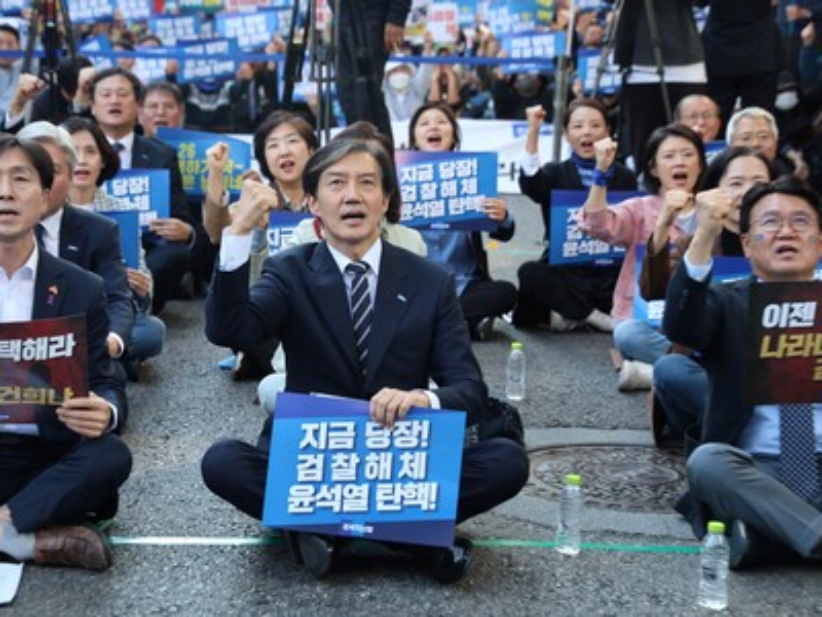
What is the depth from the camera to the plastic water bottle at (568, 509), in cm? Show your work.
Opposite edges: (570, 473), (567, 555)
True size across the line of sight ≈ 27.1 cm
Apparent size = √((570 − 567)² + (555 − 473)²) = 82 px
Focal length ≈ 1510 px
Distance from the camera = focal length × true size ÷ apparent size = 1510 × 27.1 ÷ 82 = 499.0 cm
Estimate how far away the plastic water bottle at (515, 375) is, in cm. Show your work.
Opposite edges: (516, 340), (515, 403)
True size across the line of sight ≈ 29.7 cm
Apparent size = √((516 − 515)² + (403 − 340)²) = 63 px
Distance from the camera = focal length × true size ÷ apparent size = 1510 × 29.7 ÷ 63 = 711.9 cm
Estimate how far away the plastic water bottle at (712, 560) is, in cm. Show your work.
Opposite edges: (718, 521), (711, 610)
True size across the line of sight ≈ 26.9 cm
Apparent size = √((718 − 711)² + (610 − 521)²) = 89 px
Distance from the camera = focal length × true size ÷ apparent size = 1510 × 26.9 ÷ 89 = 456.4 cm
